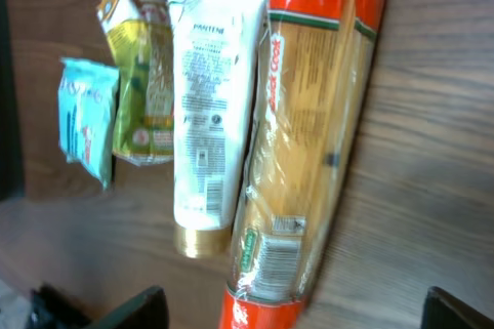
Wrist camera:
Q1. If this photo were flipped upside down, would the green packet at column 135, row 24 appear below the teal packet at column 89, row 78?
A1. yes

Q2. Nudging the teal packet at column 89, row 78 so it sits further from the image's vertical centre line means moving it which way, right or left?
A2. left

Q3. Suppose the picture is shown in a mirror. Does the teal packet at column 89, row 78 then appear on the right?
A3. yes

Q4. Which sideways direction, right or left, would not bring the gripper nearer to the green packet at column 135, row 24 as the camera sees it?
A4. right

